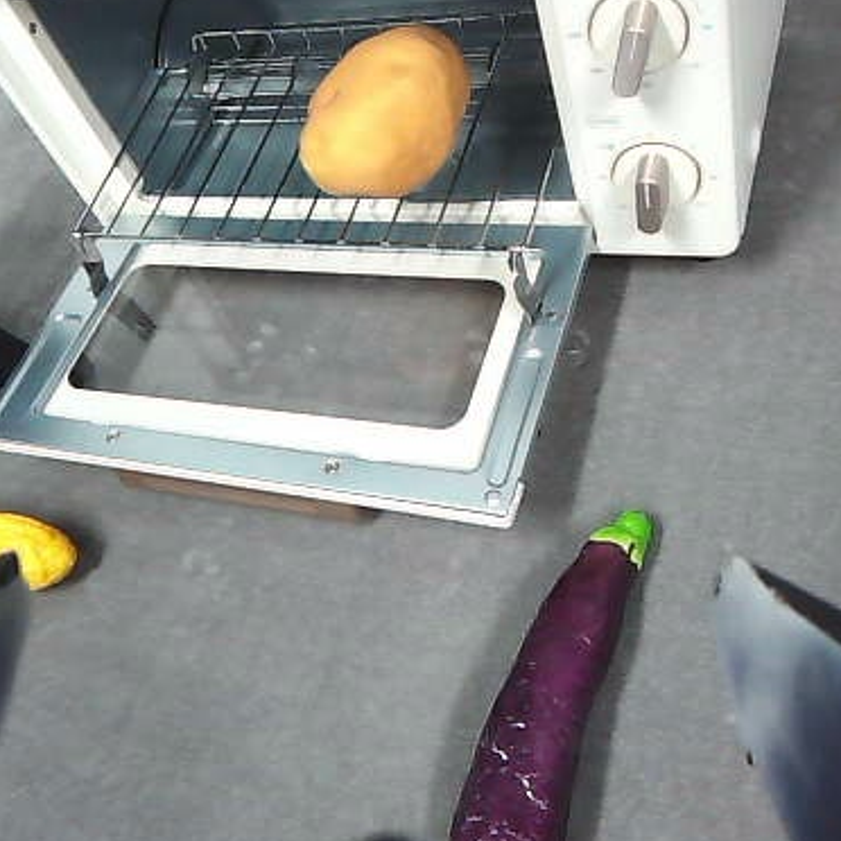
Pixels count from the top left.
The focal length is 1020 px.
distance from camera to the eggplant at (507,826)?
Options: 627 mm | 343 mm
343 mm

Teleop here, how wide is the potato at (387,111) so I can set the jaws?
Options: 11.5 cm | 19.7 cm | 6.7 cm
6.7 cm

